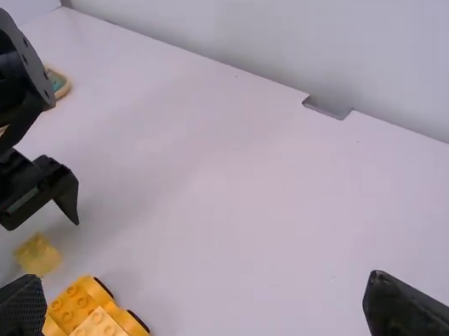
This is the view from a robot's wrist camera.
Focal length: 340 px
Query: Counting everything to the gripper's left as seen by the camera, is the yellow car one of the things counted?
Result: yes
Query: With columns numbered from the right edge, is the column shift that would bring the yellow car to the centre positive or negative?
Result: negative
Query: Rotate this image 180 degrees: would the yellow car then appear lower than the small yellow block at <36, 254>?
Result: no
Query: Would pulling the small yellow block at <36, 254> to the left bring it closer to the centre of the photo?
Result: no
